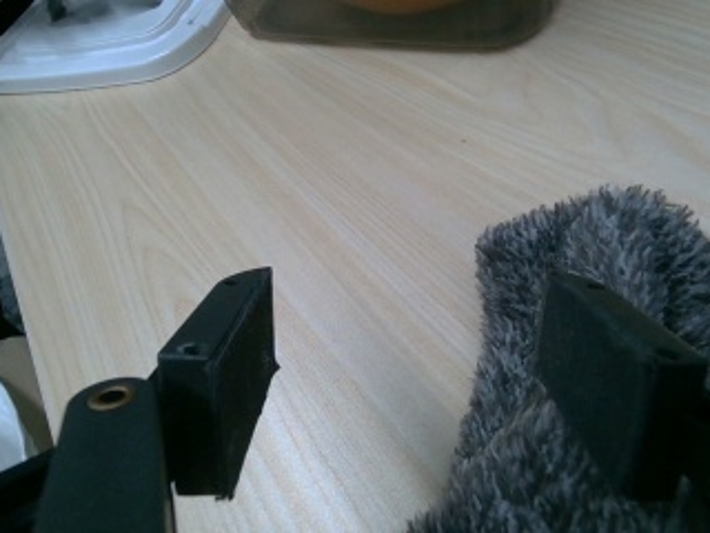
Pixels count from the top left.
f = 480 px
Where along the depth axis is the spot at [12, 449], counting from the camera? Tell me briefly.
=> About 11.1 inches from the camera.
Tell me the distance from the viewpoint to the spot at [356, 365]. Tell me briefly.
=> The spot at [356, 365] sits about 6.5 inches away.
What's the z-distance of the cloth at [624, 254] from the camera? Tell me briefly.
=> Depth: 4.7 inches.
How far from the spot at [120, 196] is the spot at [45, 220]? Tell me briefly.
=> My estimate is 2.0 inches.
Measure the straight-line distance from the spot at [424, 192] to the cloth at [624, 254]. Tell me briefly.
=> Roughly 3.6 inches.
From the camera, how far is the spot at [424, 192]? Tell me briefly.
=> About 7.8 inches from the camera.
